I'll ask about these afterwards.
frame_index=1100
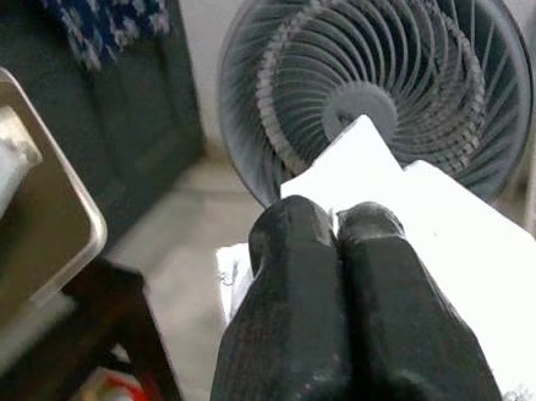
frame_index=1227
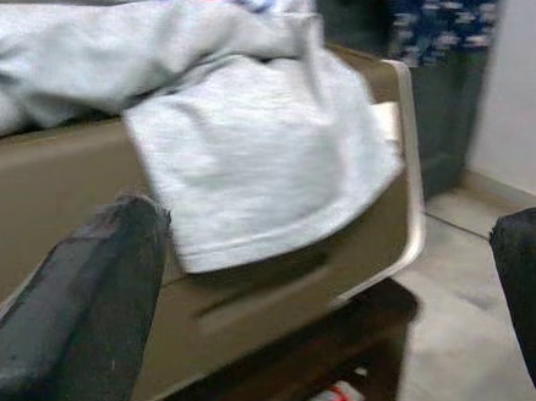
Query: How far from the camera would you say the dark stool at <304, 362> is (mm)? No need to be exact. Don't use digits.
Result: Five hundred fifteen millimetres.
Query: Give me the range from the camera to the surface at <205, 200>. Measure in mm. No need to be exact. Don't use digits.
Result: Three hundred forty-one millimetres.
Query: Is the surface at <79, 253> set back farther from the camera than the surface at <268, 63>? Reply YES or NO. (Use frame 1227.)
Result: NO.
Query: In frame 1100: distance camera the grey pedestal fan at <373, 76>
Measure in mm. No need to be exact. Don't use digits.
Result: Three hundred ninety-four millimetres.
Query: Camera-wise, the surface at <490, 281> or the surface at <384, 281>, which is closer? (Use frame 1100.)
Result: The surface at <384, 281>.
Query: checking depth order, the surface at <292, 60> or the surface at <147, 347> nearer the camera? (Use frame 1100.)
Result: The surface at <292, 60>.
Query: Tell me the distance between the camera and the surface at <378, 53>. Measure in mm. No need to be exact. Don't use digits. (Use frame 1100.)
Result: Three hundred eighty-seven millimetres.
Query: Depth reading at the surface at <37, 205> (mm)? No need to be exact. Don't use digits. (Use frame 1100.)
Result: Four hundred eighty-two millimetres.
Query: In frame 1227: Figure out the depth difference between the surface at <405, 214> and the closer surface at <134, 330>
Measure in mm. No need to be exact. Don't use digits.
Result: Four hundred millimetres.
